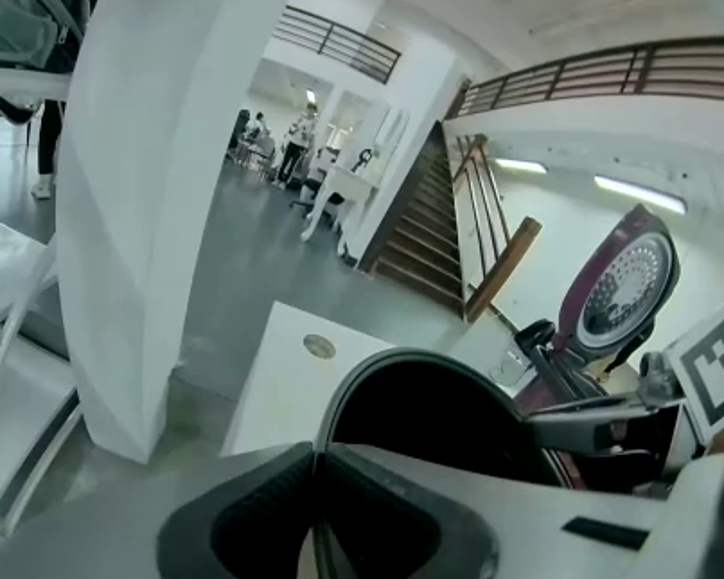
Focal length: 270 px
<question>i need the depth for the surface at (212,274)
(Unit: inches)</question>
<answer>That's 61.5 inches.</answer>
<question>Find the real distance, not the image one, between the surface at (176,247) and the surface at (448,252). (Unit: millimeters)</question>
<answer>It's about 3351 millimeters.</answer>
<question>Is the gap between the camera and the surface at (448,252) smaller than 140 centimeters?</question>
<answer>No</answer>
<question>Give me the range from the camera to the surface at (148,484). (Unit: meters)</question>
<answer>Looks like 0.050 meters.</answer>
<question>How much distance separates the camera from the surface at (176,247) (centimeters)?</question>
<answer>46.6 centimeters, roughly.</answer>
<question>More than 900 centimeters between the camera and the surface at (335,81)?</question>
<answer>No</answer>
